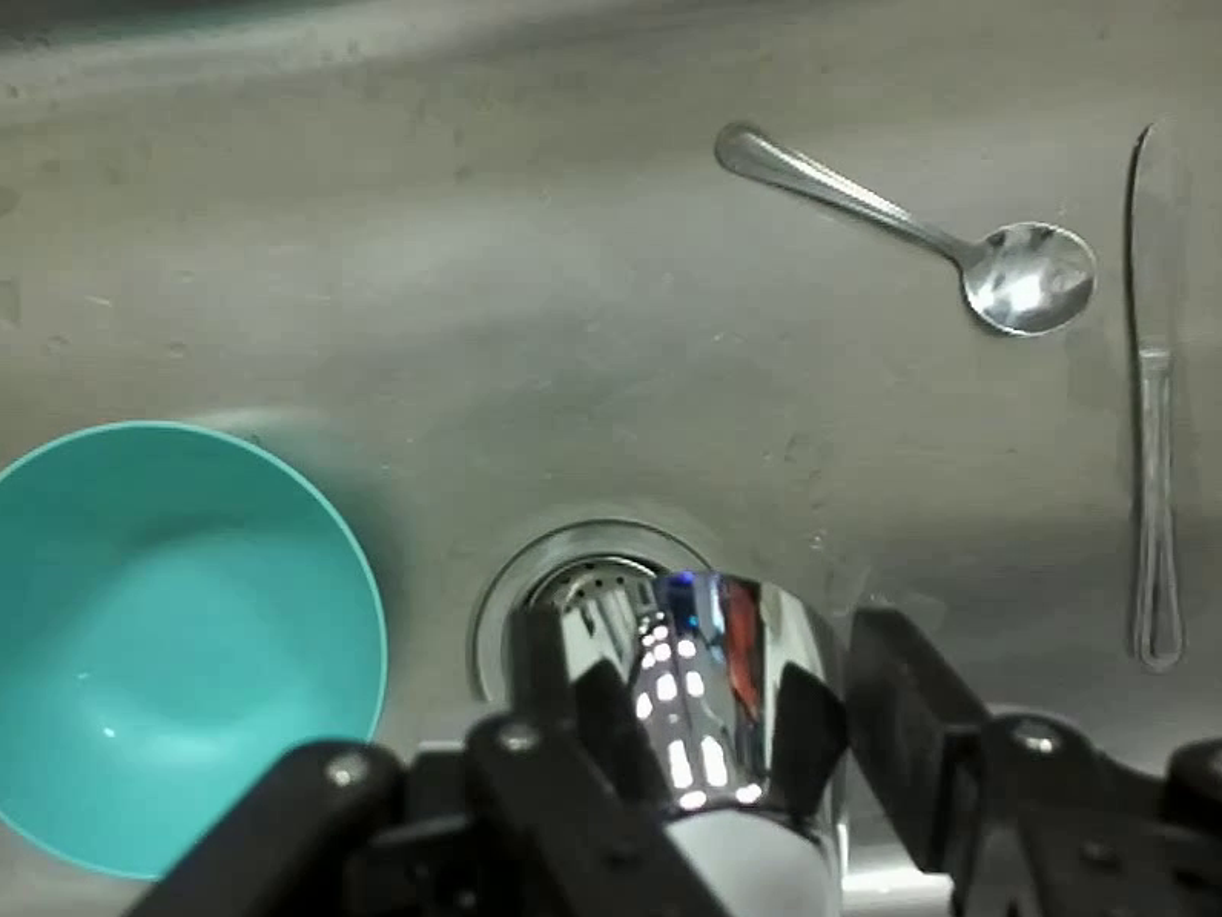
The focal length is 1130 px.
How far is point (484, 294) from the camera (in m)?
0.46
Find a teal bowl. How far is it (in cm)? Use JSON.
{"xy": [152, 604], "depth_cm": 46.7}
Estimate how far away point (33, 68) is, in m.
0.44
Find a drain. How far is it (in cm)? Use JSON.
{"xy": [594, 558], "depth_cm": 47.6}
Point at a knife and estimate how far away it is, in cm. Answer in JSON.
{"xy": [1155, 258], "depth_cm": 44.9}
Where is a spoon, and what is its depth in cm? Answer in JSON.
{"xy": [1024, 266], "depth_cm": 45.0}
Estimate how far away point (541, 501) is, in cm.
47.2
